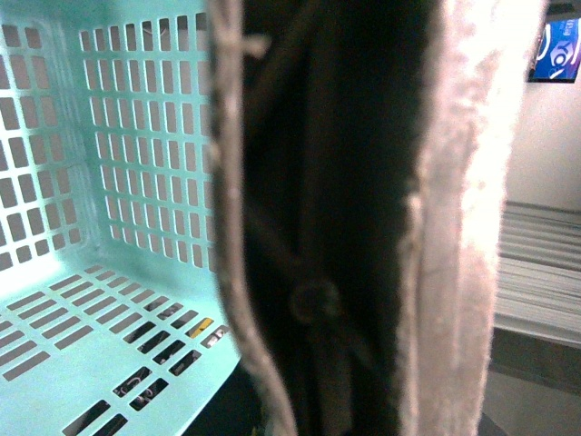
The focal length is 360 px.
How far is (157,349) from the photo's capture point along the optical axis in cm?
24.5

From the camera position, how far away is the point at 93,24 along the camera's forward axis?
0.831 ft

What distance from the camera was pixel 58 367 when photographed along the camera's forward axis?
23.0 cm

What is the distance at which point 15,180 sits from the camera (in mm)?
261

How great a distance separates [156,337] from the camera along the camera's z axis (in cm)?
25.5

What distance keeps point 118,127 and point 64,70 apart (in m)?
0.06

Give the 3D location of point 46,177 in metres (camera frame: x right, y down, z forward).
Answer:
(-0.190, -0.036, 0.281)

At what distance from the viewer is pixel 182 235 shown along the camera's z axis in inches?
11.33

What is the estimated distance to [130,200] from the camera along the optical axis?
30.1 cm

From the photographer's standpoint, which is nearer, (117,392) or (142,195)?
(117,392)

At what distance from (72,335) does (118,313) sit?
3.3cm

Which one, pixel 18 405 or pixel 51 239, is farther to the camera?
pixel 51 239

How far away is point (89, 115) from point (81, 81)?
0.03m

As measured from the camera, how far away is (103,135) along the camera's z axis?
29.0cm

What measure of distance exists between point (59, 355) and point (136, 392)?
68mm

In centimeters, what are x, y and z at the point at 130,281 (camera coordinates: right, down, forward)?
(-13.6, 4.9, 30.7)

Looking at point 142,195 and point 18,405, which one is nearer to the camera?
point 18,405
